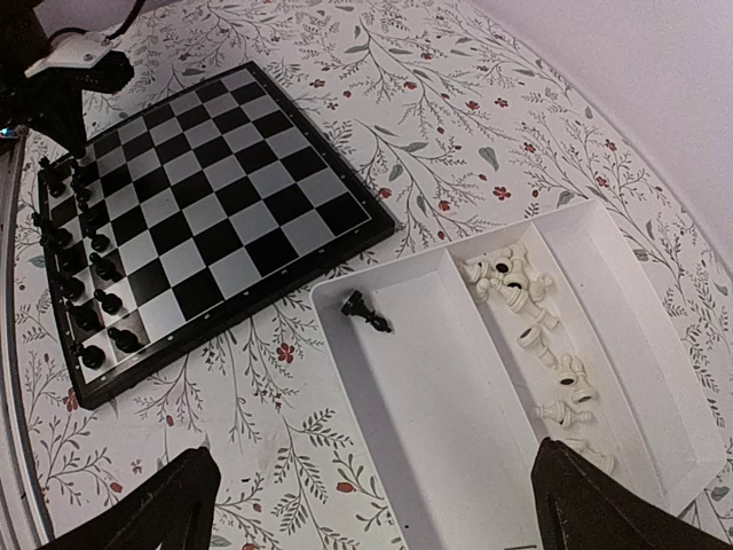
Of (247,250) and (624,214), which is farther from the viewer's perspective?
(624,214)

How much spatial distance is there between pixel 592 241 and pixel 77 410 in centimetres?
46.7

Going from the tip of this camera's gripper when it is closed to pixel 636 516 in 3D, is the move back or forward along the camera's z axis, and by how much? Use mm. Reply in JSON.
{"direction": "back", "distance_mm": 40}

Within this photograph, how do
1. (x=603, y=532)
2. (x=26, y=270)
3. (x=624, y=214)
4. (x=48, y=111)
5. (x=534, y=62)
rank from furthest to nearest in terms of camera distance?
(x=534, y=62)
(x=624, y=214)
(x=26, y=270)
(x=48, y=111)
(x=603, y=532)

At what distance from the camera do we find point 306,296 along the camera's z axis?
0.948 feet

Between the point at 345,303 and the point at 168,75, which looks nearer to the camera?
the point at 345,303

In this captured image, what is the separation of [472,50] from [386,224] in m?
0.329

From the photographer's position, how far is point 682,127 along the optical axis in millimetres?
343

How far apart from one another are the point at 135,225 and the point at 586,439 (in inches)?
15.73

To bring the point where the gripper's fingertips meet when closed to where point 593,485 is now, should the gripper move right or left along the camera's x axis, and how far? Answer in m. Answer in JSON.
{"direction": "right", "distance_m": 0.048}

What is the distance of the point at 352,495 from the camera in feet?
0.744

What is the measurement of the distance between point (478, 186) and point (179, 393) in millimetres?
305

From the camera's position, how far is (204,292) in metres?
0.267

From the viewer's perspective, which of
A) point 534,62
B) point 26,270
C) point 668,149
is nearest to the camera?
point 26,270

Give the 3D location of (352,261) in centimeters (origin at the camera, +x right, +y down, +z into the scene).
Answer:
(-1.3, -0.8, 30.4)

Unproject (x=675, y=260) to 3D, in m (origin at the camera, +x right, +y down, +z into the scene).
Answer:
(0.323, -0.012, 0.325)

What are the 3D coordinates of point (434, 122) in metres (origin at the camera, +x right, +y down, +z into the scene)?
(0.069, -0.156, 0.382)

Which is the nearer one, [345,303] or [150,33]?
[345,303]

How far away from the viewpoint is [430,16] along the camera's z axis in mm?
498

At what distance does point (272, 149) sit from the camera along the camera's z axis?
331 mm

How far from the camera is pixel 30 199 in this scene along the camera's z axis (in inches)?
12.54

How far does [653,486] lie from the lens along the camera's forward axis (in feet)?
0.712

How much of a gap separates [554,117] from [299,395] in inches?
16.11

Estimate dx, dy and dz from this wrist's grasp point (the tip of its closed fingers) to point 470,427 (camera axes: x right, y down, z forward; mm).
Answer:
(68, 54, 154)

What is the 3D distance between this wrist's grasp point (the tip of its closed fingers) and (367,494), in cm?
16.3

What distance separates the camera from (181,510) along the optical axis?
79 mm

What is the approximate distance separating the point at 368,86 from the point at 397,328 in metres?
0.278
